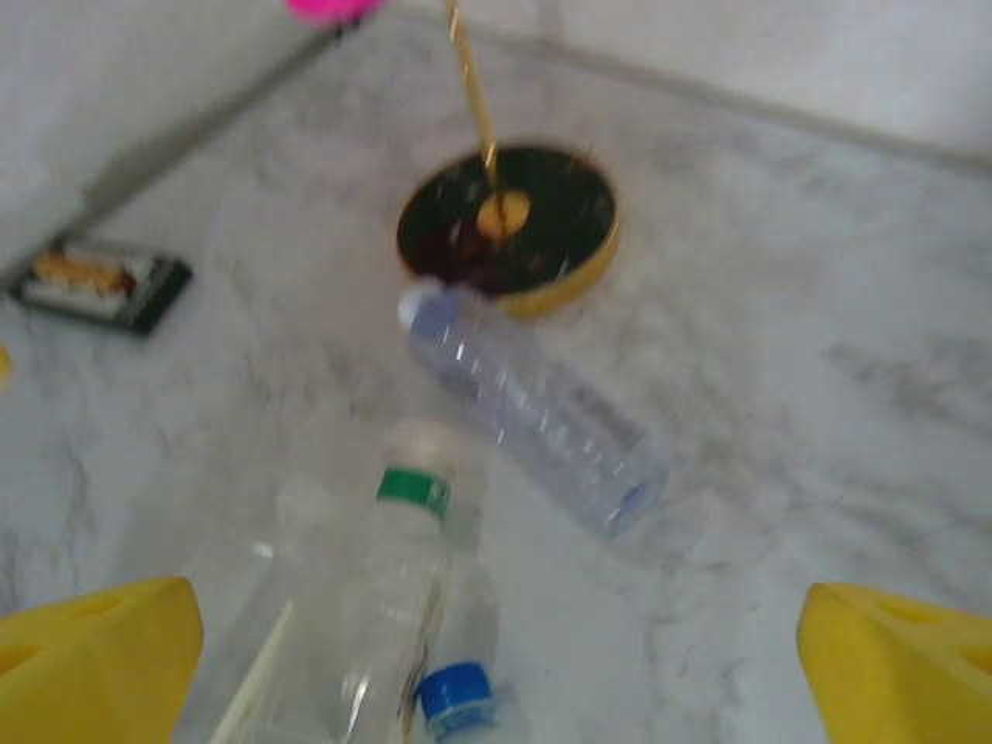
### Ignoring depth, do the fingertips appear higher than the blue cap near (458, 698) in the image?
Yes.

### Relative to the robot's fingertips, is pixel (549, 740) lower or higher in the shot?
In the shot, pixel (549, 740) appears lower than the robot's fingertips.

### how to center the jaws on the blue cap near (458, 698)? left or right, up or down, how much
1.7cm left and 15.2cm down, then it's aligned.

